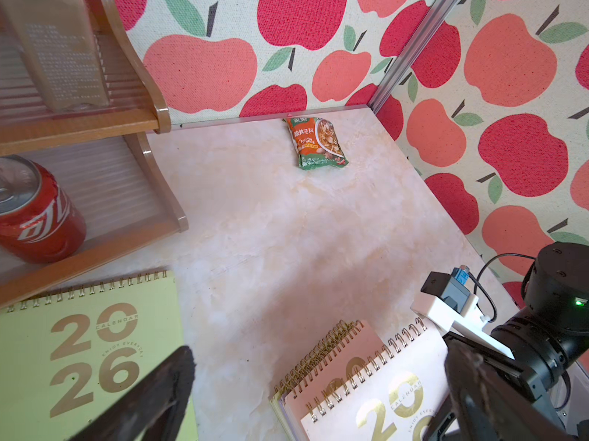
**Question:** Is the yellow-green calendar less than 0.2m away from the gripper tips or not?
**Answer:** no

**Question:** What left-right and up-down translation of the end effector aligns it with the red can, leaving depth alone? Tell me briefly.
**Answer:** Approximately 0.228m to the left and 0.014m up.

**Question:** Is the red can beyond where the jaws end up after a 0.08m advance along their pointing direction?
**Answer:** yes

